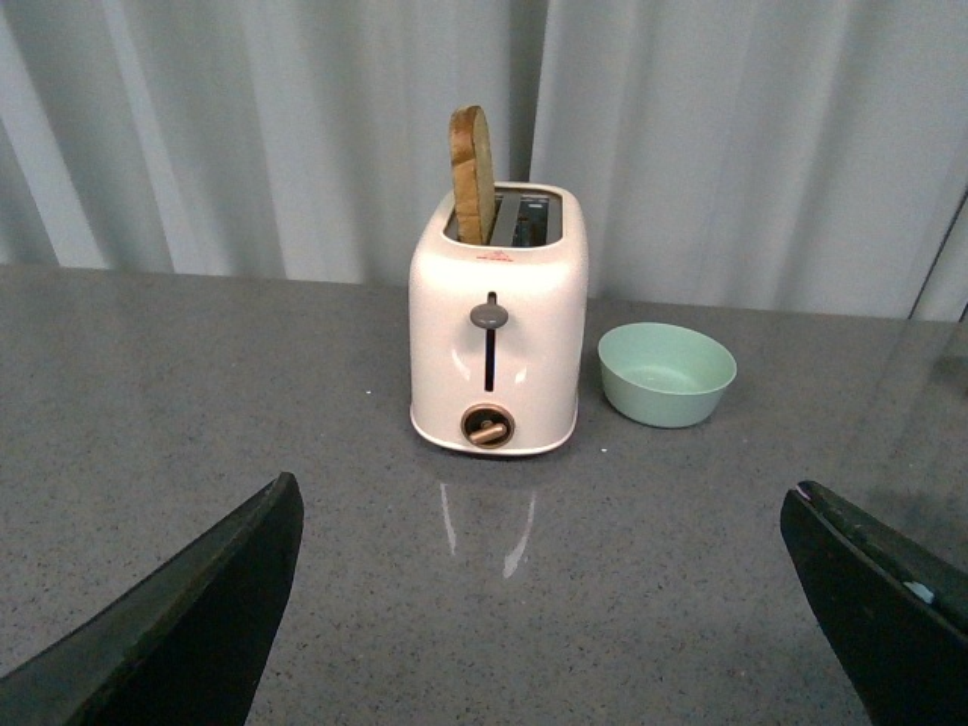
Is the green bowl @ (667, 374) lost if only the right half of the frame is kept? no
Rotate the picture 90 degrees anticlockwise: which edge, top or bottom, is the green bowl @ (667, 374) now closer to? top
